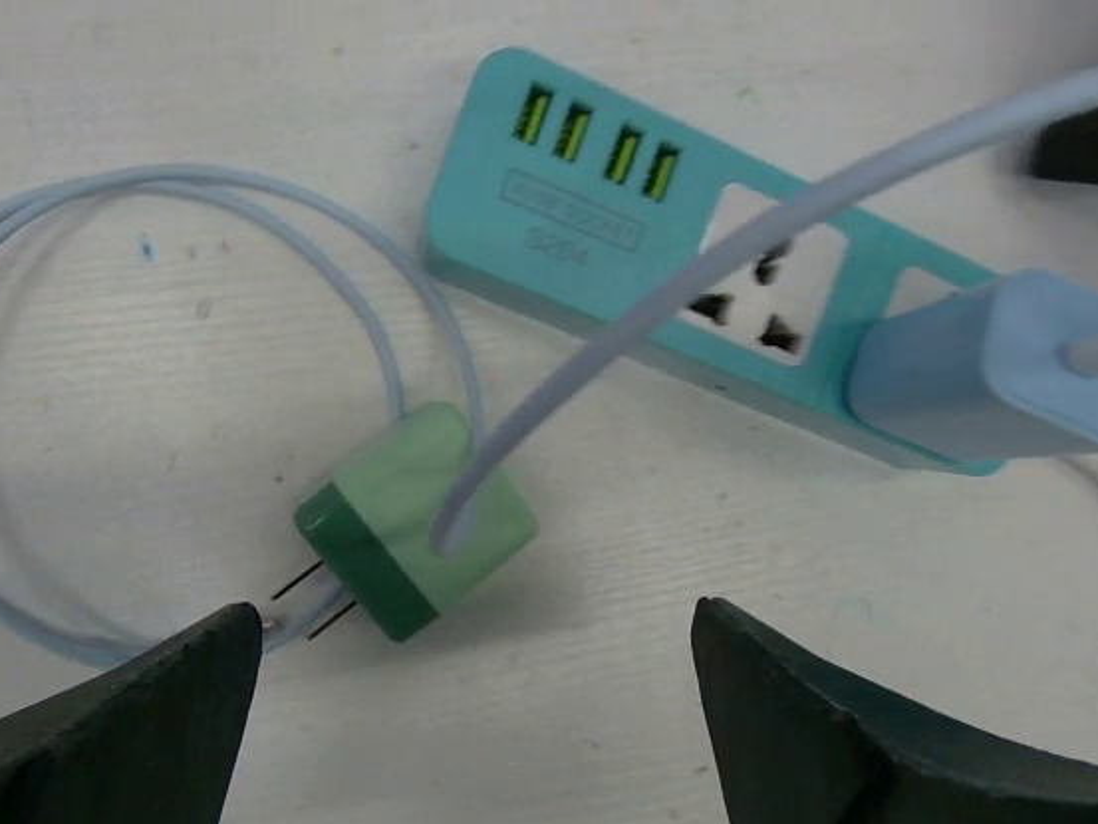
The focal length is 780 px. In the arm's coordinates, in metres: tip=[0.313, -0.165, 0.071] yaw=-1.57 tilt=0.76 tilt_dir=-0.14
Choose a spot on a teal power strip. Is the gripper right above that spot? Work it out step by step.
Teal power strip: at (576, 193)
Spot straight below the gripper: (465, 575)
Offset right in the picture ≈ 0.024 m
Offset up in the picture ≈ 0.085 m
Picture right, in the arm's axes = (cos(yaw), sin(yaw)) = (cos(-1.57), sin(-1.57)) = (0.001, -1.000)
Picture up, in the arm's axes = (-sin(yaw), cos(yaw)) = (1.000, 0.001)
Move = offset right * picture right + offset up * picture up = 0.024 * (0.001, -1.000) + 0.085 * (1.000, 0.001) = (0.085, -0.024) m
Goal = tip + move = (0.313, -0.165) + (0.085, -0.024) = (0.398, -0.189) m
Distance to move = sqrt(0.085^2 + (-0.024)^2) = 0.088 m
Lined up (within 0.02 m)? 0.088 >= 0.02, so no
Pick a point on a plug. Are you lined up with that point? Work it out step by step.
Plug: at (364, 521)
Spot straight below the gripper: (465, 575)
Offset right in the picture ≈ -0.022 m
Offset up in the picture ≈ 0.013 m
Picture right, in the arm's axes = (cos(yaw), sin(yaw)) = (cos(-1.57), sin(-1.57)) = (0.001, -1.000)
Picture up, in the arm's axes = (-sin(yaw), cos(yaw)) = (1.000, 0.001)
Move = offset right * picture right + offset up * picture up = -0.022 * (0.001, -1.000) + 0.013 * (1.000, 0.001) = (0.013, 0.022) m
Goal = tip + move = (0.313, -0.165) + (0.013, 0.022) = (0.326, -0.143) m
Distance to move = sqrt(0.013^2 + 0.022^2) = 0.026 m
Lined up (within 0.02 m)? 0.026 >= 0.02, so no
